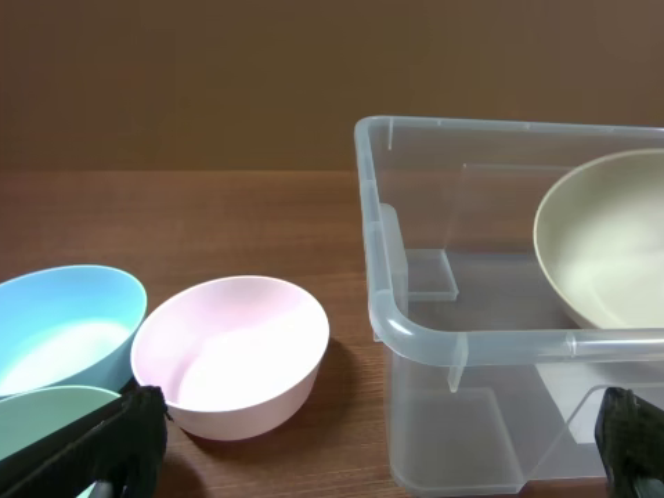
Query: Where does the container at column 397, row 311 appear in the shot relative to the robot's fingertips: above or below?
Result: Above.
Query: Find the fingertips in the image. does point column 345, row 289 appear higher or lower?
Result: Higher.
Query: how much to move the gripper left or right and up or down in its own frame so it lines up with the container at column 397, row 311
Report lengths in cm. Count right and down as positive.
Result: [0.6, 2.7]
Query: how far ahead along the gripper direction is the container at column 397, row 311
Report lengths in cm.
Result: 7.6
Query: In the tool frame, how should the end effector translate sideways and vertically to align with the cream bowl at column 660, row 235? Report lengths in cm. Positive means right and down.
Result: [23.6, 8.4]
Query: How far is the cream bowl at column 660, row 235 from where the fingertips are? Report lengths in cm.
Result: 37.3
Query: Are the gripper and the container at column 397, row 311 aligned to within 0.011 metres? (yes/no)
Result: No.
